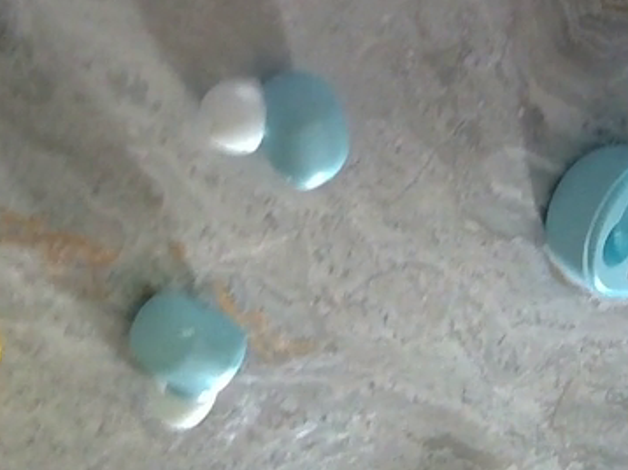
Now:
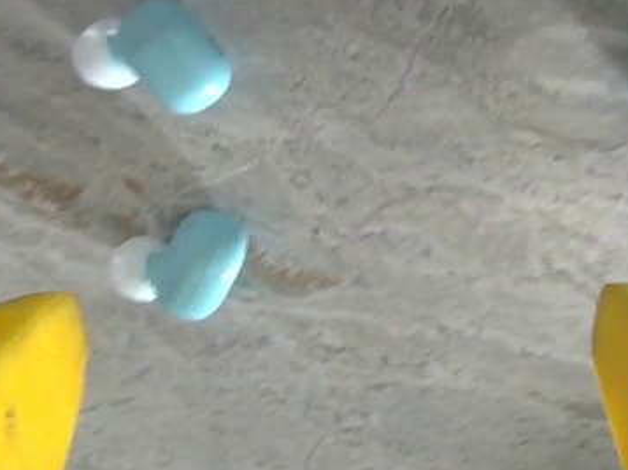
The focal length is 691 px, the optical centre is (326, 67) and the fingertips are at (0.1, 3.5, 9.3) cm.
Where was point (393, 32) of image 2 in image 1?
[428, 133]
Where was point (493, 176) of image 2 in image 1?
[445, 255]
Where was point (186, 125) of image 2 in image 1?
[251, 192]
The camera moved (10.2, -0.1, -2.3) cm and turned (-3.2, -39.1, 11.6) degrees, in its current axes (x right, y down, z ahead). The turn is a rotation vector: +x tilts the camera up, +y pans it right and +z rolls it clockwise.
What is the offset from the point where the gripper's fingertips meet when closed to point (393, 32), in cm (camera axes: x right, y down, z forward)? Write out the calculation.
In image 1: (428, 133)
Lens distortion: small
Without the rotation = (428, 133) rotated by (3.2, 39.1, -11.6) degrees = (1089, 18)
Disparity in x = 1089 - 393 = 696 px
Pixels from centre = 1089 - 326 = 763 px
Depth = (focal length * move right - pixels from centre * move ahead) / disparity = (691 * 10.2 - 763 * (-2.3)) / 696 = (7048.2 - (-1754.9)) / 696 = 8803.1 / 696 = 12.6 cm
Right of the camera = (x - centre x) * depth / focal length = (393 - 326) * 12.6 / 691 = 1.2 cm
Down from the camera = (y - centre y) * depth / focal length = (32 - 67) * 12.6 / 691 = -0.6 cm
Offset = (right, down, depth) - fingertips = (1.2, -0.6, 12.6) - (0.1, 3.5, 9.3) = (1.1, -4.1, 3.3) cm
Between the fingers? no
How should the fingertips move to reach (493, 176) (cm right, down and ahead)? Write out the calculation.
In image 1: (445, 255)
Lens distortion: small
Without the rotation = (445, 255) rotated by (3.2, 39.1, -11.6) degrees = (1167, 192)
Disparity in x = 1167 - 493 = 674 px
Pixels from centre = 1167 - 326 = 841 px
Depth = (focal length * move right - pixels from centre * move ahead) / disparity = (691 * 10.2 - 841 * (-2.3)) / 674 = (7048.2 - (-1934.3)) / 674 = 8982.5 / 674 = 13.3 cm
Right of the camera = (x - centre x) * depth / focal length = (493 - 326) * 13.3 / 691 = 3.2 cm
Down from the camera = (y - centre y) * depth / focal length = (176 - 67) * 13.3 / 691 = 2.1 cm
Offset = (right, down, depth) - fingertips = (3.2, 2.1, 13.3) - (0.1, 3.5, 9.3) = (3.1, -1.4, 4.0) cm
Between the fingers? no
